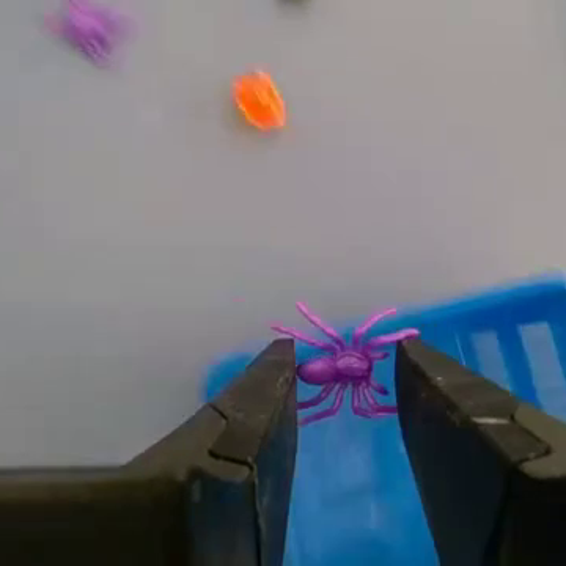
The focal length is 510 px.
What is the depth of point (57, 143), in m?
0.19
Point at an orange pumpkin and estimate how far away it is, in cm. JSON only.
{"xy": [255, 93], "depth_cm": 21.5}
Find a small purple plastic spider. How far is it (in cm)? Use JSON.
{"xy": [338, 370], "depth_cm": 10.5}
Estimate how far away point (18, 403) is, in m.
0.17
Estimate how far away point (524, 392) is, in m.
0.22
